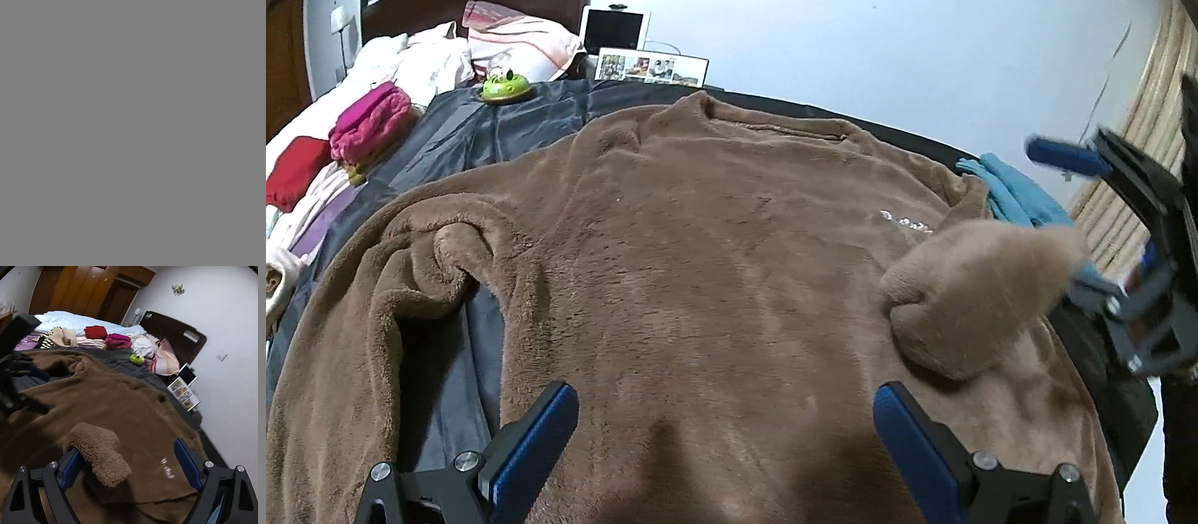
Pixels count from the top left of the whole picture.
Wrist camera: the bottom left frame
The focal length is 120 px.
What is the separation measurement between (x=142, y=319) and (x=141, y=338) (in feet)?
3.911

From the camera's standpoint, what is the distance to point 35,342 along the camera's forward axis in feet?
2.644

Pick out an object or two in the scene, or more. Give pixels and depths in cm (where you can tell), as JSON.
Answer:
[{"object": "brown fleece sweater", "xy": [119, 409], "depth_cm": 32.0}, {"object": "wardrobe", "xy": [90, 290]}]

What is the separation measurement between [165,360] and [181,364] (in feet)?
0.656

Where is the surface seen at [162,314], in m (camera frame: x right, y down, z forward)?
(0.561, -1.398, 1.714)

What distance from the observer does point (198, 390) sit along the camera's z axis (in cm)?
103.0

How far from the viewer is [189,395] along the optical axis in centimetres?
83.5

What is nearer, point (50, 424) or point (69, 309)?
point (50, 424)

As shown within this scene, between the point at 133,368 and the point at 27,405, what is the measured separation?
1.597 feet

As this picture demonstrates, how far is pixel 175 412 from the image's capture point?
411 mm

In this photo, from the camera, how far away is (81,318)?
160.4cm

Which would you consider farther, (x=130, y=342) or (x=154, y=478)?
(x=130, y=342)

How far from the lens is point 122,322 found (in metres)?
3.663

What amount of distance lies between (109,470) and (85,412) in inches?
7.86

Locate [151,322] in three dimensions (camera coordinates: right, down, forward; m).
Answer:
(0.399, -1.350, 1.942)

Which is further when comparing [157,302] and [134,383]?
[157,302]

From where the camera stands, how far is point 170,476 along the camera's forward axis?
22.3 cm

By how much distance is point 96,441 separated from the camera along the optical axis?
10.3cm
